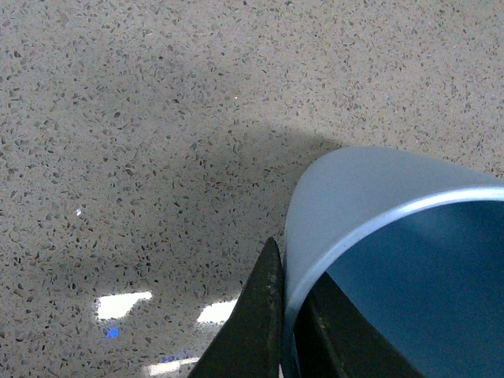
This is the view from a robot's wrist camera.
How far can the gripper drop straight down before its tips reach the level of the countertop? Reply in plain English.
I'd estimate 6.4 centimetres.

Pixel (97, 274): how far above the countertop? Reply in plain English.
It's 0.0 centimetres up.

